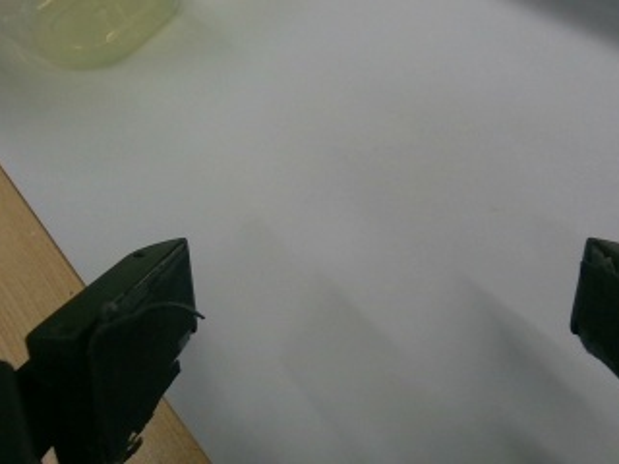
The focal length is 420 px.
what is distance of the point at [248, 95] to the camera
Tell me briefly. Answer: Along the camera's viewing axis, the point at [248, 95] is 17.4 cm out.
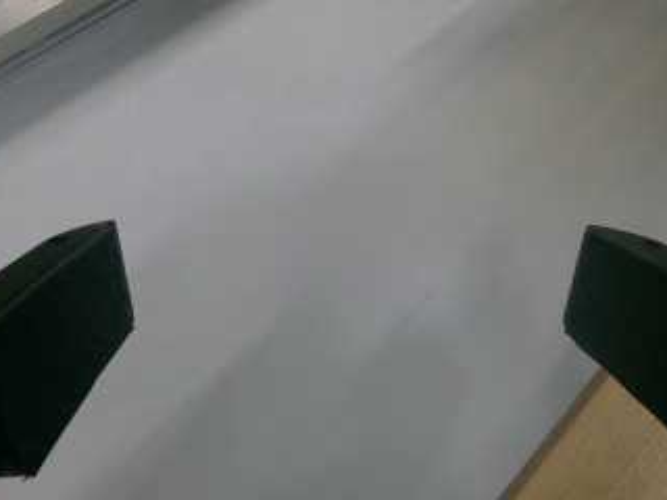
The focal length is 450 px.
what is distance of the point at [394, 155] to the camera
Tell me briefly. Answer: Along the camera's viewing axis, the point at [394, 155] is 16.1 cm out.
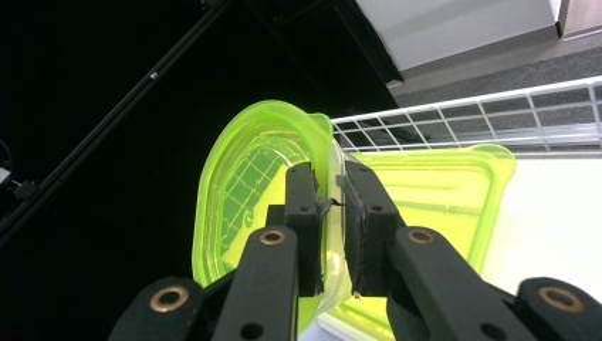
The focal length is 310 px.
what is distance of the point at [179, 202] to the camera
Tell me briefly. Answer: Along the camera's viewing axis, the point at [179, 202] is 115.4 cm out.
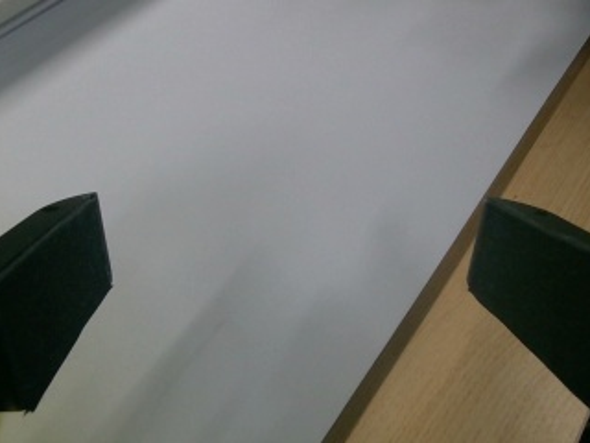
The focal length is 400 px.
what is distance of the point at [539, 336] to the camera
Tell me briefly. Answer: Along the camera's viewing axis, the point at [539, 336] is 8.2 cm out.
